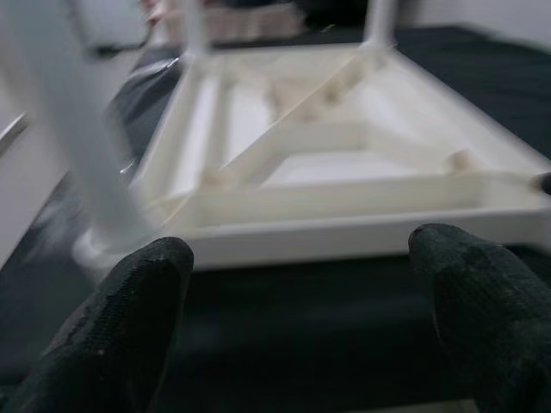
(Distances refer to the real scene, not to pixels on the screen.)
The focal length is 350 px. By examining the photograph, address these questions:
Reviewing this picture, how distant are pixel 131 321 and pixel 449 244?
0.071m

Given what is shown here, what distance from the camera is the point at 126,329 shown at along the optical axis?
6.4 cm

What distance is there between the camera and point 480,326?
0.067m

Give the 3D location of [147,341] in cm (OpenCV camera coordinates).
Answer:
(-2.6, 2.7, 6.9)

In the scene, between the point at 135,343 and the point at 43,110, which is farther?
the point at 43,110

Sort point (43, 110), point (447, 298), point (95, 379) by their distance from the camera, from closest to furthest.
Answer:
point (95, 379)
point (447, 298)
point (43, 110)

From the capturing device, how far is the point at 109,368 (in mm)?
58

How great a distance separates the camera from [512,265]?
0.069 metres

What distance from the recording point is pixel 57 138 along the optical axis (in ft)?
0.560

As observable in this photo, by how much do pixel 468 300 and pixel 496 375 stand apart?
14 millimetres

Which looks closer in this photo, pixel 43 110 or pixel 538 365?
pixel 538 365

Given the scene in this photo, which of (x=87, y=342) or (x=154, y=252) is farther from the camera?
(x=154, y=252)

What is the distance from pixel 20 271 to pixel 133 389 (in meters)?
0.273

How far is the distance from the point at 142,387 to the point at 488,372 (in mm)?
65

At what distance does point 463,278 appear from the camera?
72 millimetres

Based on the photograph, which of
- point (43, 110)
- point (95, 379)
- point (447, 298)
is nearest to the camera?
point (95, 379)

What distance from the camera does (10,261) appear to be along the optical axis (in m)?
0.278

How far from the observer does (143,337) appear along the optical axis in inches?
2.66

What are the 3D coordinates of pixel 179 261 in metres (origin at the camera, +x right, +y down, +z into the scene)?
(-0.026, 0.015, 0.091)

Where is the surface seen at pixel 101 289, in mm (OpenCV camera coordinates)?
(-36, 17, 69)

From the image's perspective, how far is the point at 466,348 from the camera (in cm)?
7.1
